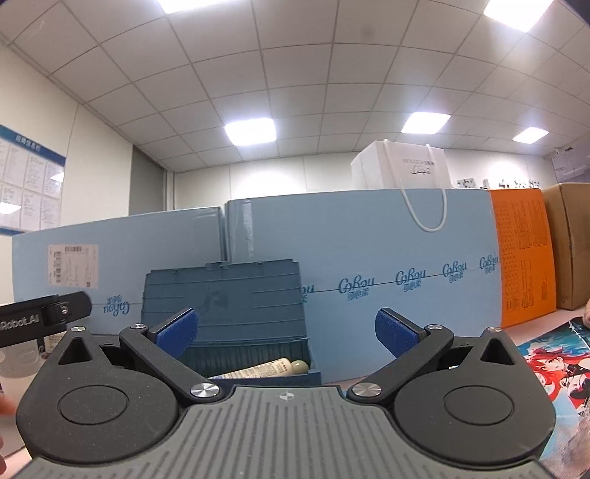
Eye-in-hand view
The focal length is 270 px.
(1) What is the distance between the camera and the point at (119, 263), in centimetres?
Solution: The point at (119, 263) sits about 37.8 cm away.
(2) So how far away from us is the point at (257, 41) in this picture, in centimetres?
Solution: The depth is 171.3 cm.
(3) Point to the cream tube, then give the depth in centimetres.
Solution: (269, 369), 25.0 cm
